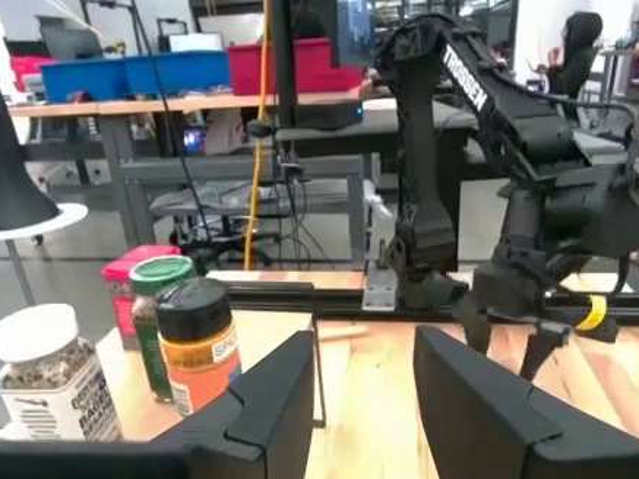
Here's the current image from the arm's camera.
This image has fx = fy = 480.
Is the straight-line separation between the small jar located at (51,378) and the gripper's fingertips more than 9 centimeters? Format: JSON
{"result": true}
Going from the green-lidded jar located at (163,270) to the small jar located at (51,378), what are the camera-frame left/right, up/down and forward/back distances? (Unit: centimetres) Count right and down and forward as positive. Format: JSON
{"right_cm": -3.8, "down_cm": 6.1, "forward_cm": -7.5}
